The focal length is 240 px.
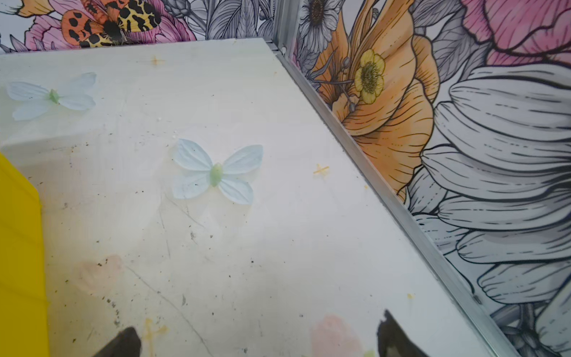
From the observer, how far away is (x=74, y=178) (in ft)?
0.737

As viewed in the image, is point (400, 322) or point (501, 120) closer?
point (400, 322)

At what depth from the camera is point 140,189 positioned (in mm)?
231

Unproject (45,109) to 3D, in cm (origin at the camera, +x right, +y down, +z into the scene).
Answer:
(-29.4, -7.9, 27.2)

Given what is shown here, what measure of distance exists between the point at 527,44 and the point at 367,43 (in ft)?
0.581

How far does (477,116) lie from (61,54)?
0.537 m

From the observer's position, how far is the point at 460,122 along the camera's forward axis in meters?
0.275

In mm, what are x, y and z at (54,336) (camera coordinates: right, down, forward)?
(-164, 104, 146)

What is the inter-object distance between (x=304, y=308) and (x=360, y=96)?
30.9cm

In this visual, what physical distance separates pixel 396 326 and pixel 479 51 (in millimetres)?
242

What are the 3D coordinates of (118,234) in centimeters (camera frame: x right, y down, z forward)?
(-15.0, 4.7, 19.9)

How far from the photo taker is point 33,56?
0.327 metres

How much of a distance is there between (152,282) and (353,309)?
170 millimetres

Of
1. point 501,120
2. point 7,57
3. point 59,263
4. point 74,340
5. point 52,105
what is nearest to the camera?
point 74,340

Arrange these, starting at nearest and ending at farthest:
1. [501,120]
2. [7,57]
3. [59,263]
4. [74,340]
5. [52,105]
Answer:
[74,340], [59,263], [501,120], [52,105], [7,57]

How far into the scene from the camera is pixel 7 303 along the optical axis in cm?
11.3

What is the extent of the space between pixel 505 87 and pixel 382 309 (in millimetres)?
210

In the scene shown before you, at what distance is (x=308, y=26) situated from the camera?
0.473m

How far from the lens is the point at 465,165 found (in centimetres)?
27.8

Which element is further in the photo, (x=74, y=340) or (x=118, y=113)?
(x=118, y=113)

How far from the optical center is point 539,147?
0.227 meters

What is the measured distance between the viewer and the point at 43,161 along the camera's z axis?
0.229 meters
